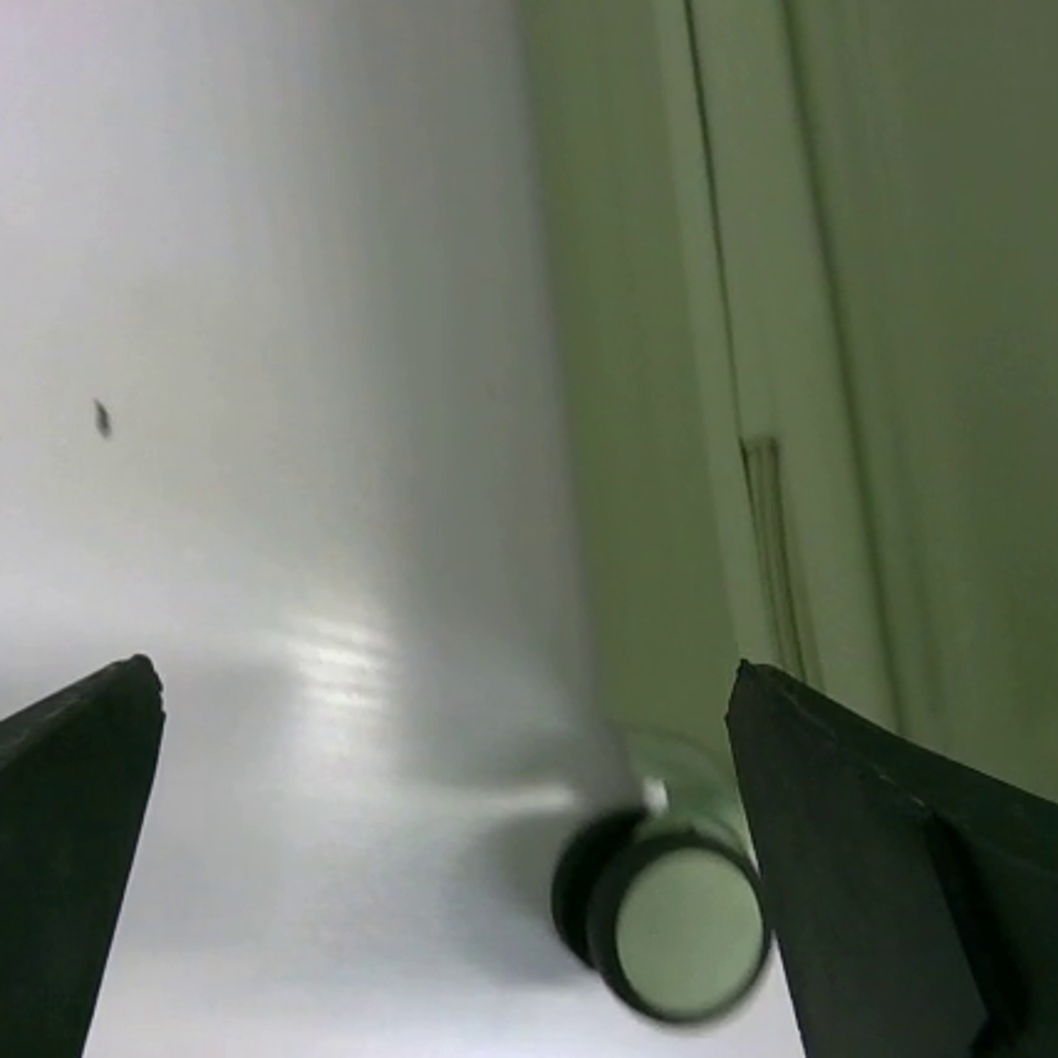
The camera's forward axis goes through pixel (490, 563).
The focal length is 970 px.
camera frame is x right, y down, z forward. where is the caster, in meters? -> (0.047, 0.096, 0.275)
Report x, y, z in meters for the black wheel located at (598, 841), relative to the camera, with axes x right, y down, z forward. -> (0.034, 0.088, 0.308)
